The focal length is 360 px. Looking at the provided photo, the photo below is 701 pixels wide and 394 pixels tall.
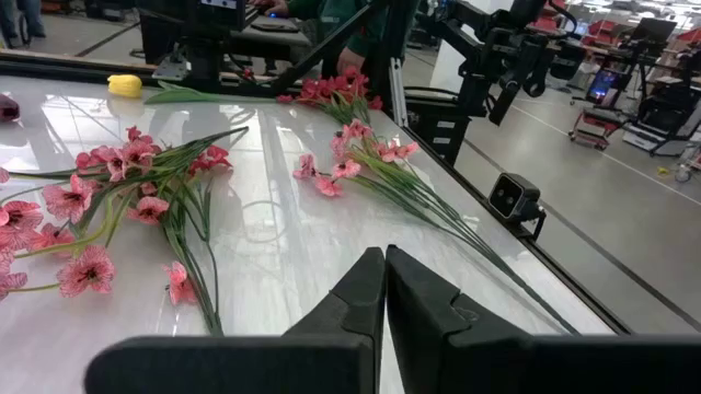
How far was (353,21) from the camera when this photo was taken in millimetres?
696

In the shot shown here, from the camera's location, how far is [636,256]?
239.4 cm

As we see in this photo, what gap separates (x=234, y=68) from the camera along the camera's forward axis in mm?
793

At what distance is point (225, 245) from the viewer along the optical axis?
1.022 feet

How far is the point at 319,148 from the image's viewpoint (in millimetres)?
530

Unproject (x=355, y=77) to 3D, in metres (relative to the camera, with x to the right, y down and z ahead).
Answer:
(0.004, -0.258, 0.741)

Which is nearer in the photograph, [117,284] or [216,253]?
[117,284]

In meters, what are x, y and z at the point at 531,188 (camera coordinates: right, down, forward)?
(0.207, -0.014, 0.411)

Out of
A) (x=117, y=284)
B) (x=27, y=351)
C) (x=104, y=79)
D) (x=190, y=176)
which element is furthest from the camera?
(x=104, y=79)

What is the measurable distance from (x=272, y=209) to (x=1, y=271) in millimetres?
207

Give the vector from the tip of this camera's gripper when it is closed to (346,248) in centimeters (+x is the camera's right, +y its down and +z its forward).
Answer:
(-1.7, 2.7, 22.9)

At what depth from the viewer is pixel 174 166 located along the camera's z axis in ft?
1.17

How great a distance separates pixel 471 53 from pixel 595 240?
2300 mm

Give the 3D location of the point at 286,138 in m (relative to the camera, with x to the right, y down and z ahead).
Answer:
(-0.102, -0.094, 0.537)

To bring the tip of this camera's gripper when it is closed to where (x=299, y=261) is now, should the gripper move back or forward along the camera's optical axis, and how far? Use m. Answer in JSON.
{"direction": "forward", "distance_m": 0.202}

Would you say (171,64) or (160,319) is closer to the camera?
(160,319)

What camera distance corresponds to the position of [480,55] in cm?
79.4

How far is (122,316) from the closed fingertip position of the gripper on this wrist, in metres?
0.21

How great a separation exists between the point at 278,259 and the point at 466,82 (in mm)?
736

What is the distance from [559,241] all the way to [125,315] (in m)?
2.68

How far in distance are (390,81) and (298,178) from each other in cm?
43.2

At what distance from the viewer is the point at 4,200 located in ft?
1.01

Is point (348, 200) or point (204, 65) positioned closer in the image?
point (348, 200)

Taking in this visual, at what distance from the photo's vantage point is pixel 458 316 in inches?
2.52

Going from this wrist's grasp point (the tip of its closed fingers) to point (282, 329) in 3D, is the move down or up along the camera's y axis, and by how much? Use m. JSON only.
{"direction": "down", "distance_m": 0.072}

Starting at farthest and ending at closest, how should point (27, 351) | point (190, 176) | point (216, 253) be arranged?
point (190, 176) > point (216, 253) > point (27, 351)

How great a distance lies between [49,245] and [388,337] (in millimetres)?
259
